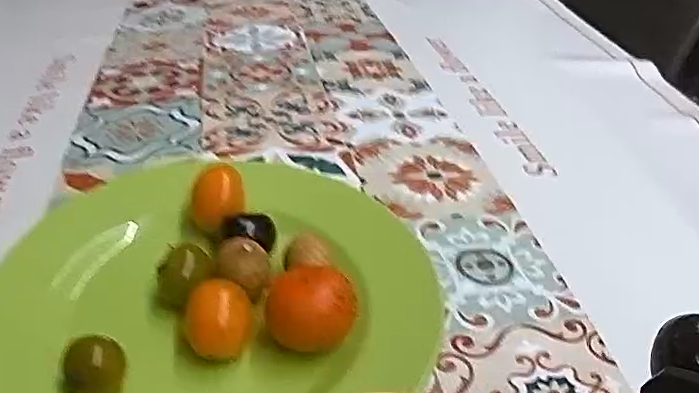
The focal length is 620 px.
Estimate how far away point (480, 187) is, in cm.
39.6
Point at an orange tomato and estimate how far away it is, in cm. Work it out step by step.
Location: (219, 319)
Opposite edges: (217, 279), (217, 360)
Apparent span = 360 - 279 = 81 px
True span ≈ 3.4 cm
Distance from the camera = focal length × true span / apparent span = 620 × 3.4 / 81 = 26.0 cm
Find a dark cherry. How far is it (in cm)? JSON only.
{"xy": [691, 342], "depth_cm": 14.0}
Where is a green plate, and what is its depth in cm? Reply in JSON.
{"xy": [80, 274], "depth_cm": 28.6}
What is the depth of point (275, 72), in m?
0.51
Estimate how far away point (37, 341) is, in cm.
24.6
